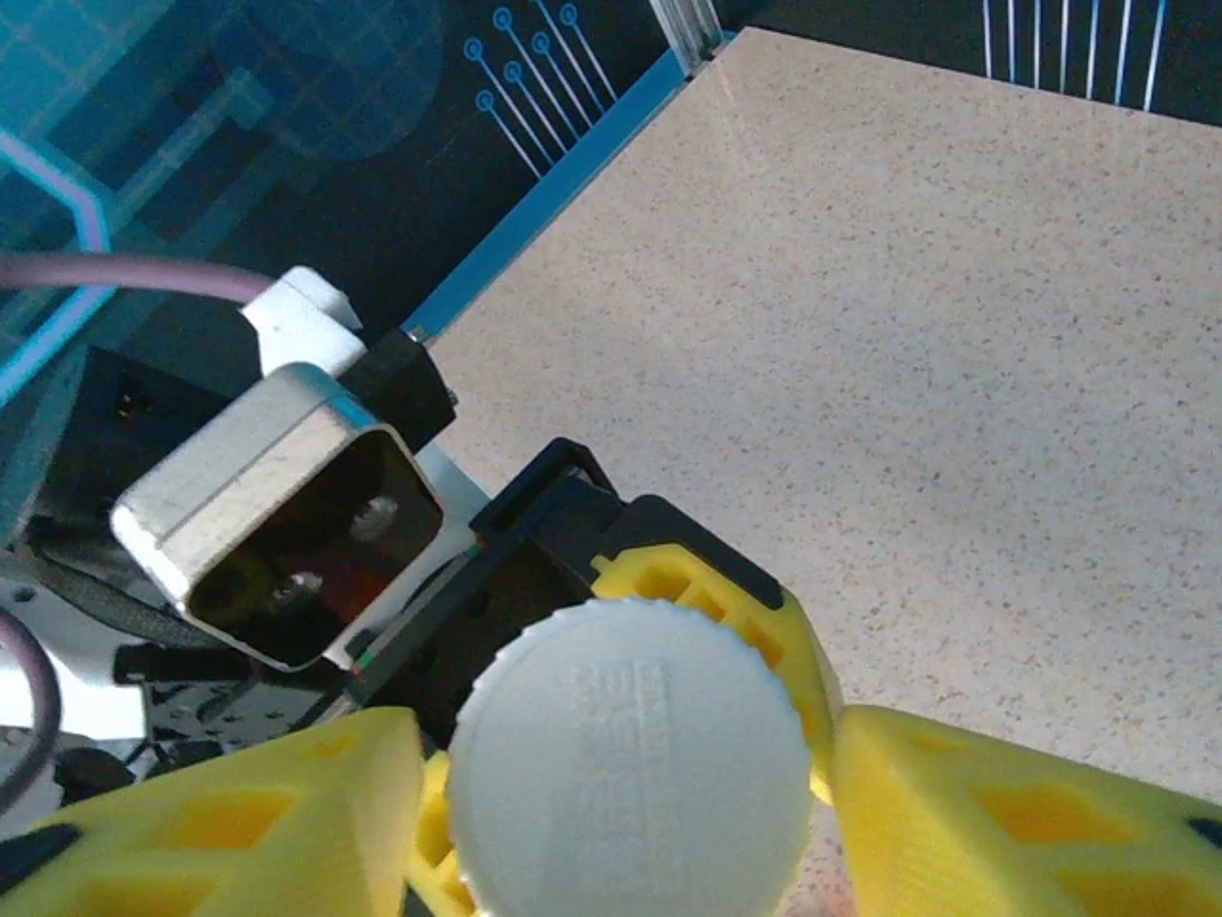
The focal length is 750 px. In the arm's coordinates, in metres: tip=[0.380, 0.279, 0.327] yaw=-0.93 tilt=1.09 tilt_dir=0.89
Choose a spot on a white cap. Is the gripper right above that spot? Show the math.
White cap: pixel (631, 755)
Spot straight below the gripper: (624, 743)
Gap right in the picture: about 0.005 m
Gap up in the picture: about -0.004 m
Picture right, in the arm's axes = (cos(yaw), sin(yaw)) = (cos(-0.93), sin(-0.93)) = (0.598, -0.802)
Picture up, in the arm's axes = (-sin(yaw), cos(yaw)) = (0.802, 0.598)
Move = gap right * picture right + gap up * picture up = 0.005 * (0.598, -0.802) + (-0.004) * (0.802, 0.598) = (0.000, -0.006) m
Goal = tip + move = (0.380, 0.279) + (0.000, -0.006) = (0.380, 0.273) m
Length of the move = sqrt(0.000^2 + (-0.006)^2) = 0.006 m
Lined up (within 0.02 m)? 0.006 < 0.02, so yes
